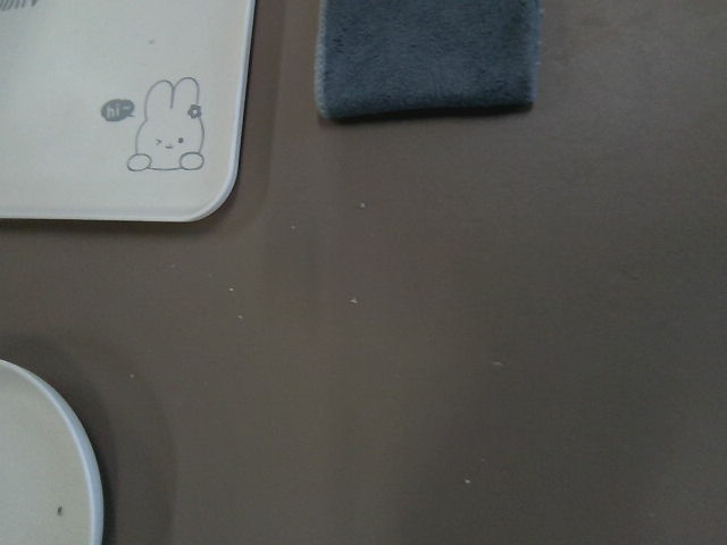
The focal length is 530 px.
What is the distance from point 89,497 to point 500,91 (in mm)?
336

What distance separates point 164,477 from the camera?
324 millimetres

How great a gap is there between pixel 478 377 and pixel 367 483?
84mm

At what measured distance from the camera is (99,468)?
33.9 cm

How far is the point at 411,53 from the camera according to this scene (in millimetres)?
294

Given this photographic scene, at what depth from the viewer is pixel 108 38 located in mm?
377

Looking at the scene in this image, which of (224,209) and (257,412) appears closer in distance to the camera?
(257,412)

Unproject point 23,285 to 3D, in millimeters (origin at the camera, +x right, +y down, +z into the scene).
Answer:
(-245, 11, 376)

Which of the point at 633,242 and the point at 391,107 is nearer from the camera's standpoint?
the point at 633,242

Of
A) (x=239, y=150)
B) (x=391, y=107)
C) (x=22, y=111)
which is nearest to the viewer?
(x=391, y=107)

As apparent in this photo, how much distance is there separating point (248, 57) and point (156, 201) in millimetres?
111

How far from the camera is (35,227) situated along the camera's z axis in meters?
0.379

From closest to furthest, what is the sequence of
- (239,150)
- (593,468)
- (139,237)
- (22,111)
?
1. (593,468)
2. (239,150)
3. (139,237)
4. (22,111)

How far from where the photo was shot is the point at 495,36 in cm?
28.1

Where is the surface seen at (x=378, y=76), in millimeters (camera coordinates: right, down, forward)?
(8, -110, 297)

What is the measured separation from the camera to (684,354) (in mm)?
247

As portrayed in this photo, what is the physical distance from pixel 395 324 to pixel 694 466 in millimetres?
156

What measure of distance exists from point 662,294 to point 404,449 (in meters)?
0.151

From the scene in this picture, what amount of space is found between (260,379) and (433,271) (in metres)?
0.121

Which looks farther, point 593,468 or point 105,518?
point 105,518

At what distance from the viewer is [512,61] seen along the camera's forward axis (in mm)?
274

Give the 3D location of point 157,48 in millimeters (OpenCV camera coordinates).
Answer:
(-143, -154, 362)

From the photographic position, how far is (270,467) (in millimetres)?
304
